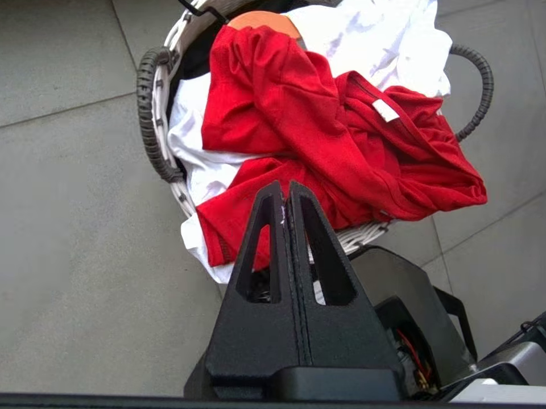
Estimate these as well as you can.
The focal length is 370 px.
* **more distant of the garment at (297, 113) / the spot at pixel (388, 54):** the spot at pixel (388, 54)
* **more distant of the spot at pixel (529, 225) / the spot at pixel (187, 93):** the spot at pixel (529, 225)
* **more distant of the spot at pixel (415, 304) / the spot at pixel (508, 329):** the spot at pixel (508, 329)
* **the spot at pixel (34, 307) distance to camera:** 0.60 m
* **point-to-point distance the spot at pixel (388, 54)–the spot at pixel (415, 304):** 0.41 m
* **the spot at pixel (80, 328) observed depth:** 0.63 m
